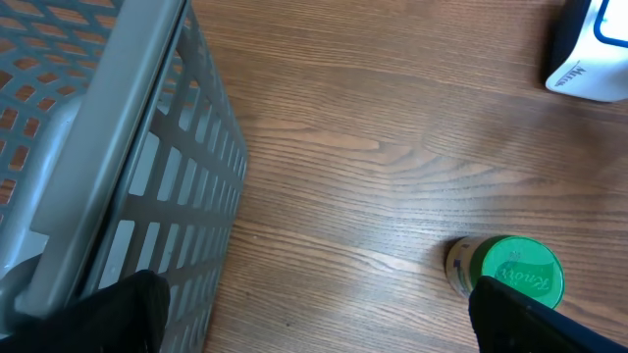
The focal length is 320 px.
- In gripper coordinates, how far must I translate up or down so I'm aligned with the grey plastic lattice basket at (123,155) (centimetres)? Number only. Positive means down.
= -4.0
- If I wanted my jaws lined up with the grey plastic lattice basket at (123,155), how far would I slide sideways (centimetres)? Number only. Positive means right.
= -5.0
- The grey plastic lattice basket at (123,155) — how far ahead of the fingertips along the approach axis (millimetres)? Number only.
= 8
